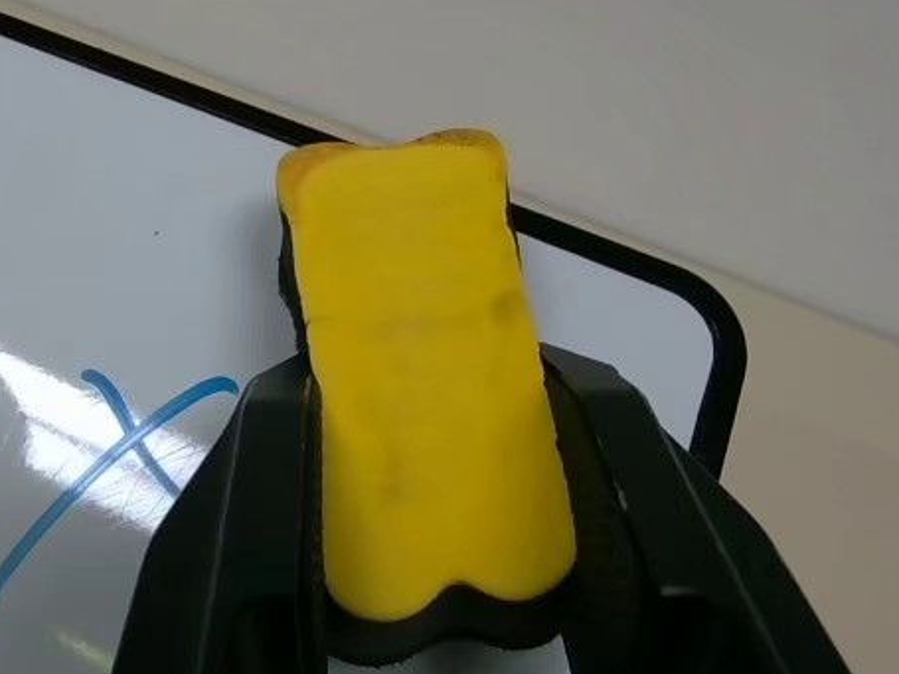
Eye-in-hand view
Query: To reach the eraser, does the cross need to go left or right, judging by the image?
Result: right
Query: Looking at the gripper camera image, is the eraser narrower than 0.01 m? (Y/N)
Result: N
